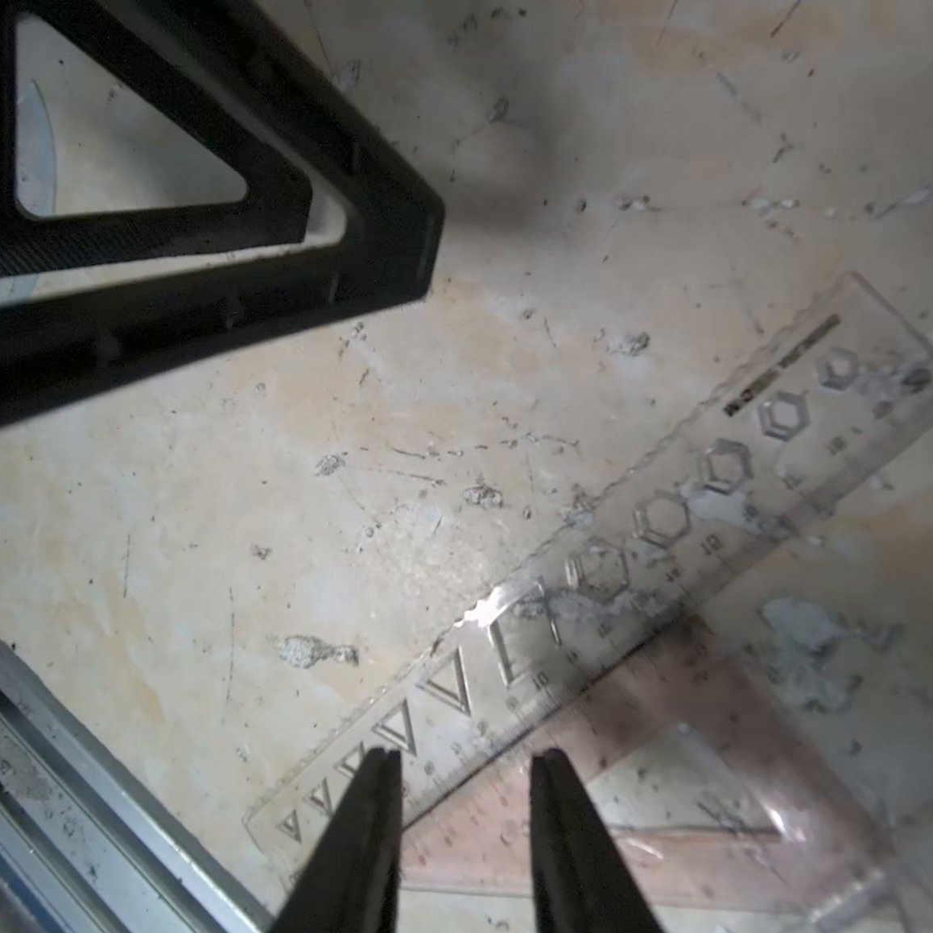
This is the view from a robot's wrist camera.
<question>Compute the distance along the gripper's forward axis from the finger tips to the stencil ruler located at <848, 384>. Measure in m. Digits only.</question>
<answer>0.042</answer>
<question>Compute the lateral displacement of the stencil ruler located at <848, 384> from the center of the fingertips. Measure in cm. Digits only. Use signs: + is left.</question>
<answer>-7.7</answer>
